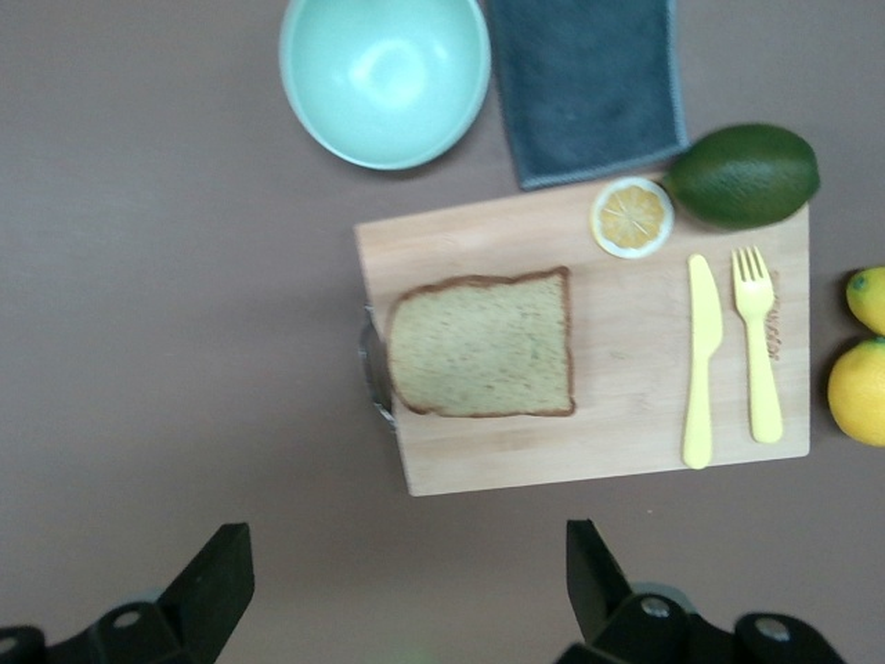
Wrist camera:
What are the camera-frame x, y, z coordinates of the bread, in inches? The axes are x forward, y left, z up.
Answer:
(16.3, -1.0, -0.3)
